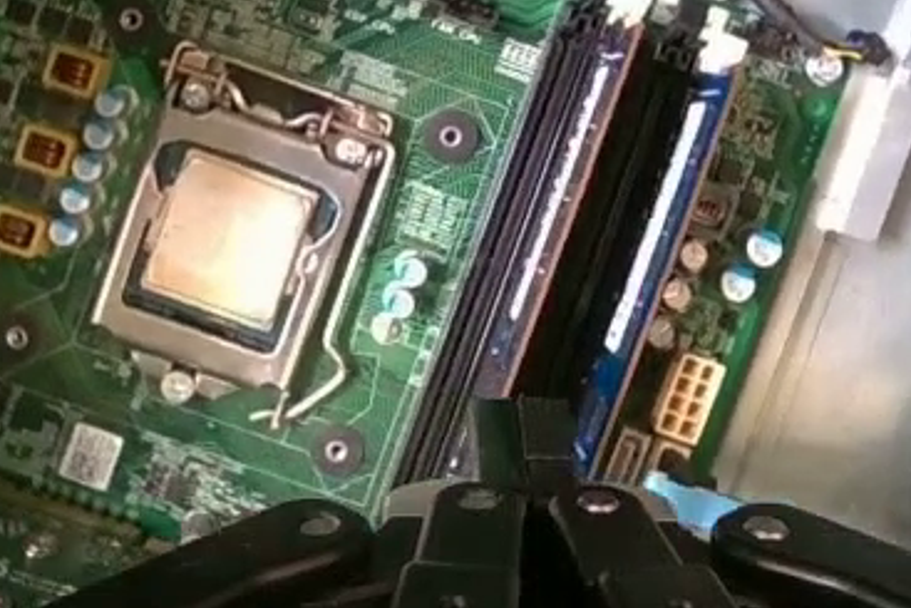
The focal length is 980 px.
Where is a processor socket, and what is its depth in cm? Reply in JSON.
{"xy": [259, 189], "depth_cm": 21.2}
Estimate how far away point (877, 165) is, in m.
0.227
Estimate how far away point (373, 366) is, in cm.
22.0
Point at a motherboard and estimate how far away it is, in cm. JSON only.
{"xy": [177, 152], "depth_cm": 21.3}
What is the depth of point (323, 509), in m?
0.114
